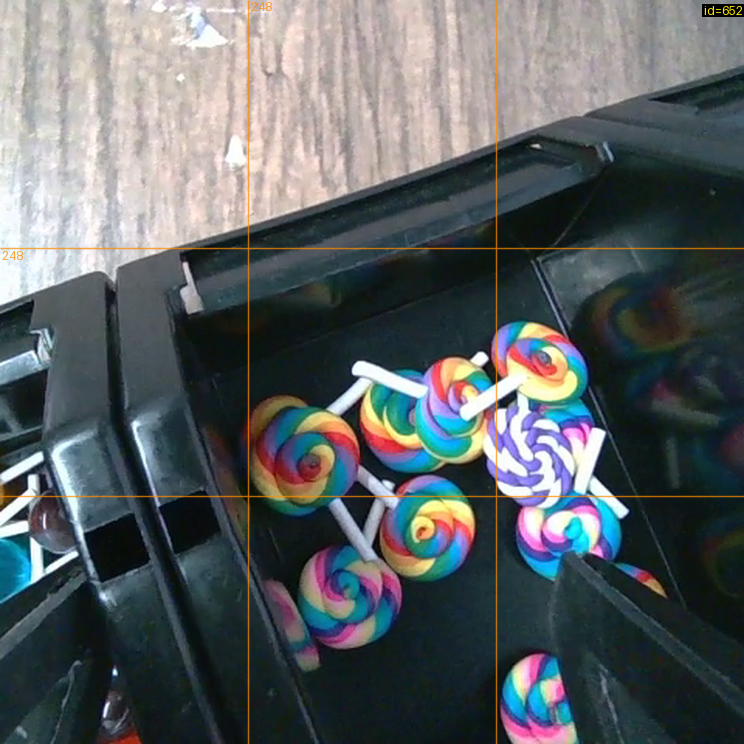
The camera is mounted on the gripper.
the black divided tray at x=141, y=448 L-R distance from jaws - Left: 2.6 centimetres.
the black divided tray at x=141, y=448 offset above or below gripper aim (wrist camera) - Up: 2.7 centimetres.
